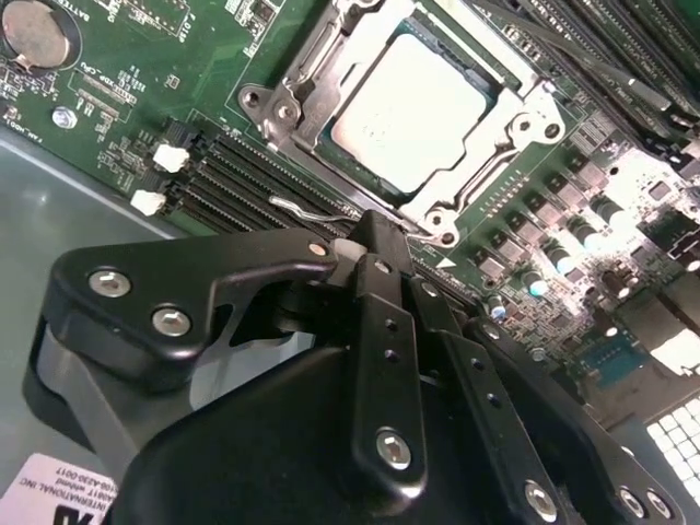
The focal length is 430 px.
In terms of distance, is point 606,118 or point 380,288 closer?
point 380,288

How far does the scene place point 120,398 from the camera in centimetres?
6.6

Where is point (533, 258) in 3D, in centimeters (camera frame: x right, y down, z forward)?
(8.1, -0.1, 19.0)

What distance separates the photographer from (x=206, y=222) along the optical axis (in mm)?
178

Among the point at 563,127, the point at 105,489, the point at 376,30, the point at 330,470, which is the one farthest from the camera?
the point at 563,127

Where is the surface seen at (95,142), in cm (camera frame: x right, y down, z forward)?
(-9.6, -4.5, 16.4)

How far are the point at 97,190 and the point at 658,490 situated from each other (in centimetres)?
19.4

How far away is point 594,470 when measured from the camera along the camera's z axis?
82mm

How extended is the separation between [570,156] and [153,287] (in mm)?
157

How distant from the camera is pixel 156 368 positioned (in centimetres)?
6.6

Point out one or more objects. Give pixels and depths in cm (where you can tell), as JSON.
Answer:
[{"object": "thin wire lever", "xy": [286, 203]}, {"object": "cpu", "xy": [411, 103], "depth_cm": 14.8}, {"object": "motherboard socket", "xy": [329, 65], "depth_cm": 14.3}]

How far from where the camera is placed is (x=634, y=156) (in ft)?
0.544

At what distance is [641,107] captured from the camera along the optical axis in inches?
6.03

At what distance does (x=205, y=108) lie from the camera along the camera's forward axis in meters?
0.157

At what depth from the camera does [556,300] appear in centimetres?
20.2

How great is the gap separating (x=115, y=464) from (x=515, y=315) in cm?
18.2

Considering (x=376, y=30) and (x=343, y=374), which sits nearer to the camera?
(x=343, y=374)

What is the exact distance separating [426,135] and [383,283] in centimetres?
6.7
